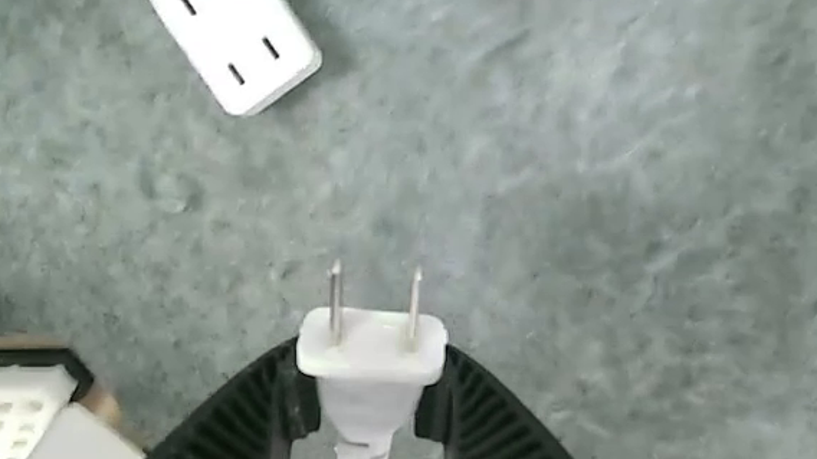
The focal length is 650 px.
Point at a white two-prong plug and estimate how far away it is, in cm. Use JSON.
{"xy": [371, 343], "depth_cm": 12.5}
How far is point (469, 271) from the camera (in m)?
0.225
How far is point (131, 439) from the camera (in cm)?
24.7
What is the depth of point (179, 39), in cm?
19.1
